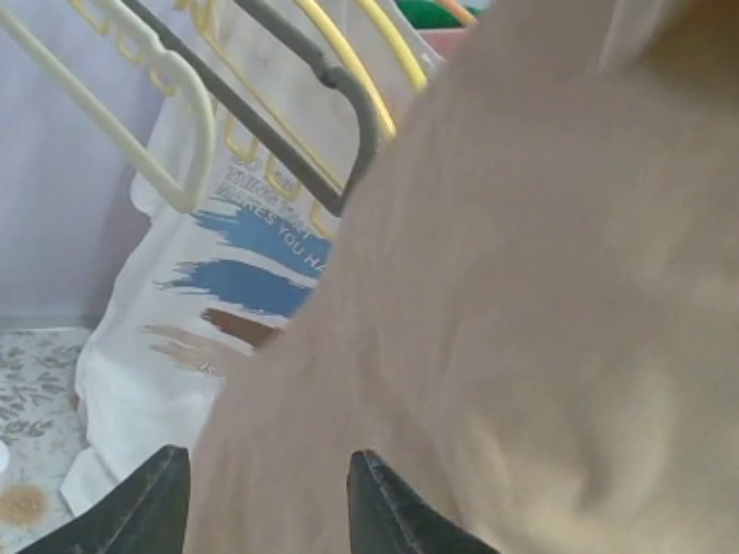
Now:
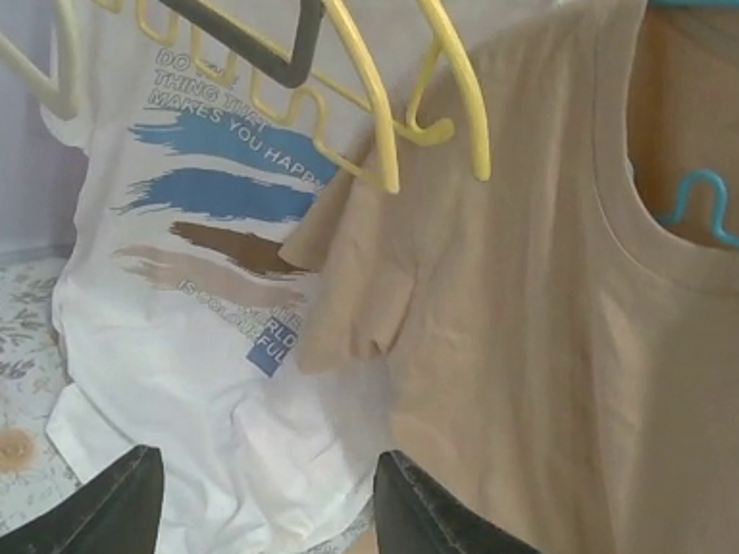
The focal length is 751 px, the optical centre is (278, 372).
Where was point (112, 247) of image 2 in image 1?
[142, 322]
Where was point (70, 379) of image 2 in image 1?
[87, 444]
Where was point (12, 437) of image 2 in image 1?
[27, 493]
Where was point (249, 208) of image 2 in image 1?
[280, 306]
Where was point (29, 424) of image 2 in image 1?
[44, 481]
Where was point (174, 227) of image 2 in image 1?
[206, 313]
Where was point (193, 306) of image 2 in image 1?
[211, 388]
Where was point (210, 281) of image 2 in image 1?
[232, 367]
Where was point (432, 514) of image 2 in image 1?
on the gripper
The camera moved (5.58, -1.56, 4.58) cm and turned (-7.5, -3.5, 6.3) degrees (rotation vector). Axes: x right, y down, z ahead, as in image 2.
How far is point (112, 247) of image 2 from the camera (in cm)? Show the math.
In image 1: (142, 322)
Lens distortion: small
With the camera's turn undone = (142, 322) rotated by (7.5, 3.5, -6.3) degrees = (177, 236)
Shift in x = 177 − 112 = 65 px
Pixels from centre = 177 − 278 = -101 px
Depth = (focal length × move right − pixels from centre × move ahead) / shift = (751 × 5.58 − (-101) × 4.58) / 65 = (4190.58 − (-462.58)) / 65 = 4653.16 / 65 = 71.6 cm
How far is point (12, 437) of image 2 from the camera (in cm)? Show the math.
In image 1: (27, 493)
Lens distortion: small
With the camera's turn undone = (27, 493) rotated by (7.5, 3.5, -6.3) degrees = (89, 416)
Shift in x = 89 − 12 = 77 px
Pixels from centre = 89 − 278 = -189 px
Depth = (focal length × move right − pixels from centre × move ahead) / shift = (751 × 5.58 − (-189) × 4.58) / 77 = (4190.58 − (-865.62)) / 77 = 5056.2 / 77 = 65.7 cm
